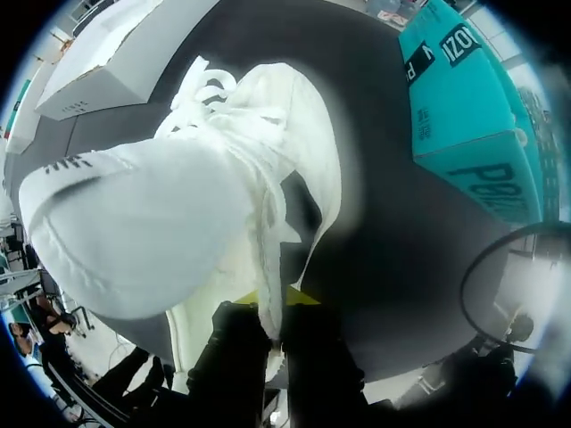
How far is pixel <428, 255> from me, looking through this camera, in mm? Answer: 204 mm
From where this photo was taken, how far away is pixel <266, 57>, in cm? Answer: 18 cm
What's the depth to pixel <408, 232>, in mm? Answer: 199 mm
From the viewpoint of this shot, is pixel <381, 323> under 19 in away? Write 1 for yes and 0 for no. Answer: 1
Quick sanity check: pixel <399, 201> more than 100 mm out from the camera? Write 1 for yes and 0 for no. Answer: 1
